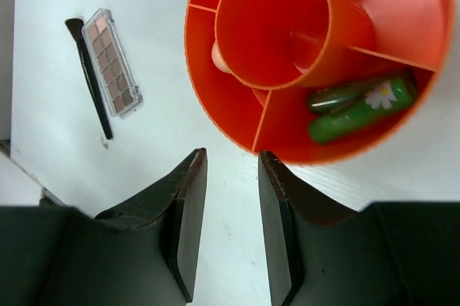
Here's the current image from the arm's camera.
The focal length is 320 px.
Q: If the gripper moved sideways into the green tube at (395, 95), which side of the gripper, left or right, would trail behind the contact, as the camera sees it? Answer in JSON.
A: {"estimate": "left"}
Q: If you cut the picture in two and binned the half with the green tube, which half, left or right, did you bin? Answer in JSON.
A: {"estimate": "right"}
